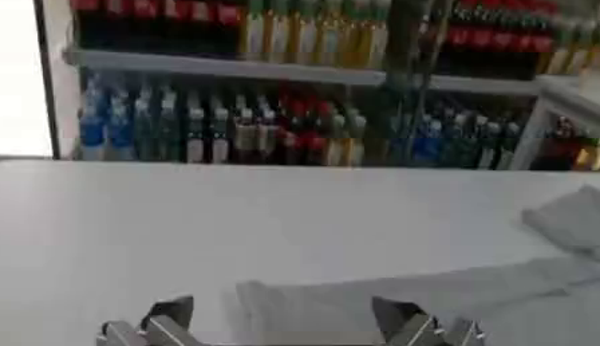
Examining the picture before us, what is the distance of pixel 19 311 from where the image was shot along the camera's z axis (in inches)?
10.88

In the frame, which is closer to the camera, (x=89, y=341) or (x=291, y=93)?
(x=89, y=341)

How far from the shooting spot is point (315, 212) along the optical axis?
452mm

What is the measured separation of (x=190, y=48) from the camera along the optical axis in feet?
3.861

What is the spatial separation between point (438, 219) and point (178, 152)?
3.137ft

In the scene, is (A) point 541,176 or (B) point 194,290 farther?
(A) point 541,176

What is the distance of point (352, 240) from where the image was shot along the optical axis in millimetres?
417

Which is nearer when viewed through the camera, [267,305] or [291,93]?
[267,305]

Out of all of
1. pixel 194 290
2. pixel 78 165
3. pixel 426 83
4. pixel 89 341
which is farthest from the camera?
pixel 426 83

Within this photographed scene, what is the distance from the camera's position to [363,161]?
145.5cm

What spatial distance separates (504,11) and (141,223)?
4.459ft

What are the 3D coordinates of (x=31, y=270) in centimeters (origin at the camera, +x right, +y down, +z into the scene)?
(-20.3, 7.3, 31.2)

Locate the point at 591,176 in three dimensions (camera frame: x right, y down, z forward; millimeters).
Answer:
(407, 6, 658)

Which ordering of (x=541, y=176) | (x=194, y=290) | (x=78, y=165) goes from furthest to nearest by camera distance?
(x=541, y=176) > (x=78, y=165) > (x=194, y=290)

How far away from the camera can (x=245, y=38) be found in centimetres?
120.3

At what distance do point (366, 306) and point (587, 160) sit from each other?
164.9 cm

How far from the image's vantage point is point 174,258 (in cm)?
35.3

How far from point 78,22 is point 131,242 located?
37.22 inches

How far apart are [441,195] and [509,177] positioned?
135 millimetres

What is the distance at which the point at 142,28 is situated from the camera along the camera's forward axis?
114.0 centimetres

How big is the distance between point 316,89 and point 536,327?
117.0cm

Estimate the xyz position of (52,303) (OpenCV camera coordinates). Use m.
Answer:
(-0.172, 0.091, 0.287)

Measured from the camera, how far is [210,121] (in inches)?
50.80
